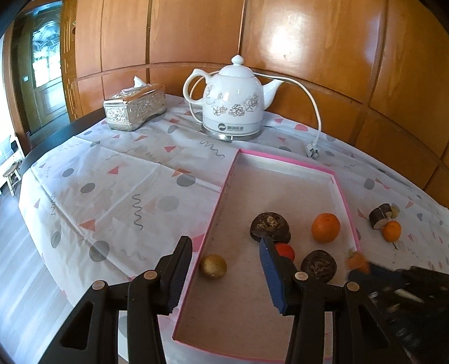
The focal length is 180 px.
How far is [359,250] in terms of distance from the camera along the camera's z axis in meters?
0.17

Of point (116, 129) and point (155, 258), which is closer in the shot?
point (155, 258)

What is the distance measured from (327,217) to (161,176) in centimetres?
25.7

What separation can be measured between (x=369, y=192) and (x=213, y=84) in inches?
16.85

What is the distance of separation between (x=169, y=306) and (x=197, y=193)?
0.21 m

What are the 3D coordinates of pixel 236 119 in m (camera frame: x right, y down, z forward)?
(0.025, -0.135, 0.374)

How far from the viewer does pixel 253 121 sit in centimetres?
39.1

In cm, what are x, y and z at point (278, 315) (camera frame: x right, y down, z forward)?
(5.3, 13.0, 13.6)

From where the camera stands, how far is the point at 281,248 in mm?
173

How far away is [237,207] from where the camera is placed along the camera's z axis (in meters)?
0.24

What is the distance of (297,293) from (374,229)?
0.29 metres

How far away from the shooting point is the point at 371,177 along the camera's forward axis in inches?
14.23

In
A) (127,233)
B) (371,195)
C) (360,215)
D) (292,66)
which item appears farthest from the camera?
(292,66)

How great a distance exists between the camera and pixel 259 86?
0.36m

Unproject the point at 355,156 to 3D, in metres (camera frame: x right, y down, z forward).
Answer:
(0.383, -0.083, 0.423)

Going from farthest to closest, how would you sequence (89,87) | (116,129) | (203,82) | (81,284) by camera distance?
(89,87) > (203,82) > (116,129) > (81,284)

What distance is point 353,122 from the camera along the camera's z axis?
40.2cm

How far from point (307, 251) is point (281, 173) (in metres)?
0.16

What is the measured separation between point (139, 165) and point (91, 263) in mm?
201

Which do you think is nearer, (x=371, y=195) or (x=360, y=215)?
(x=360, y=215)

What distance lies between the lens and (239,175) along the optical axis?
300 mm

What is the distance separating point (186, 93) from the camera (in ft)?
1.32
